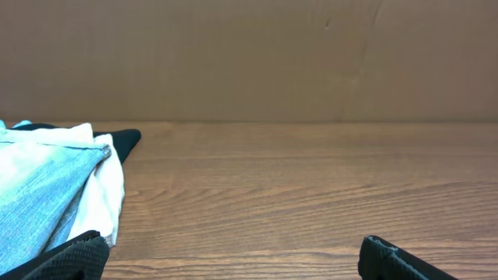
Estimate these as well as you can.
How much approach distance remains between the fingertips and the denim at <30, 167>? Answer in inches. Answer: 8.0 in.
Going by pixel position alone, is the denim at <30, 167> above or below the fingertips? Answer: Above.
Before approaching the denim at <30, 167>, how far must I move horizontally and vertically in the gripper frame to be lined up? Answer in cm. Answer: Left 24.0 cm, then down 8.5 cm.
